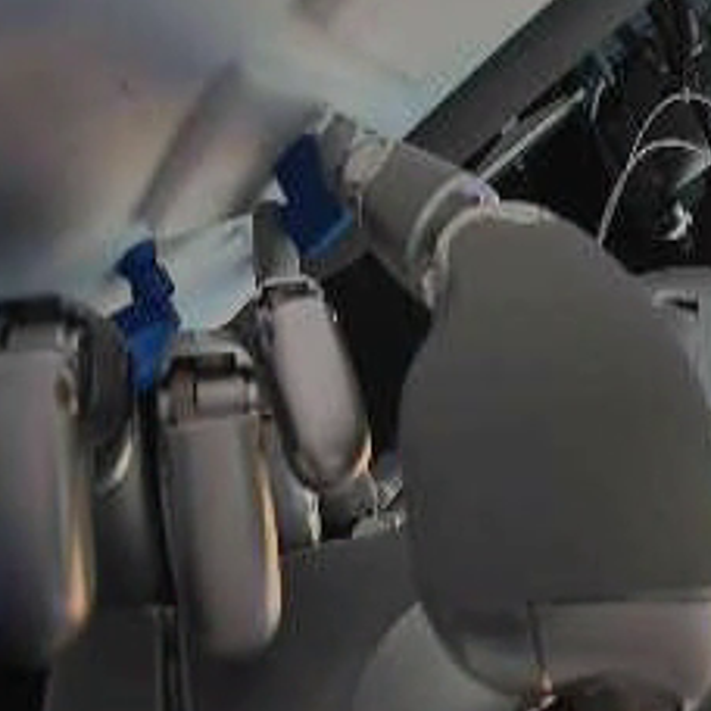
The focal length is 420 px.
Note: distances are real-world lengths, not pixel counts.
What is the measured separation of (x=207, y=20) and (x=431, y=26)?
3.17 inches

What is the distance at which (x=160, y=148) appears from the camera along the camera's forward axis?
0.09 meters

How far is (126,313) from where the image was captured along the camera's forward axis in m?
0.16

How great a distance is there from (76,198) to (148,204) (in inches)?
1.05

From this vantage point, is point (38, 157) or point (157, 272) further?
point (157, 272)

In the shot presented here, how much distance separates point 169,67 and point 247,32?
1.7cm

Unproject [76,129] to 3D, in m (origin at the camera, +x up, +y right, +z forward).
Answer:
(0.032, -0.053, 0.064)

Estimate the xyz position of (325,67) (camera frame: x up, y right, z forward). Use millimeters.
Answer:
(64, -9, 105)

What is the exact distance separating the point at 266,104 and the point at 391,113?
0.283ft

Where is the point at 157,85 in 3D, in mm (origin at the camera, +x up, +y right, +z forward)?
(41, -40, 71)

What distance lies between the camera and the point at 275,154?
12.6cm

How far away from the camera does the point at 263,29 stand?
3.02 inches

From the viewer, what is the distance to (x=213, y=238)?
166 mm

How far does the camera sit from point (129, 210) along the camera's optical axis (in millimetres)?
103

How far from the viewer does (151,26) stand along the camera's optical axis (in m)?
0.06

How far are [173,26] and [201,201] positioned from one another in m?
0.06

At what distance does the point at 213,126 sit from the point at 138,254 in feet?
0.17

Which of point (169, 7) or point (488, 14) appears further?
point (488, 14)

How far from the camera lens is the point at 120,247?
0.12 meters

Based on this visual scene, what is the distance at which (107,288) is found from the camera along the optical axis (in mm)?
132
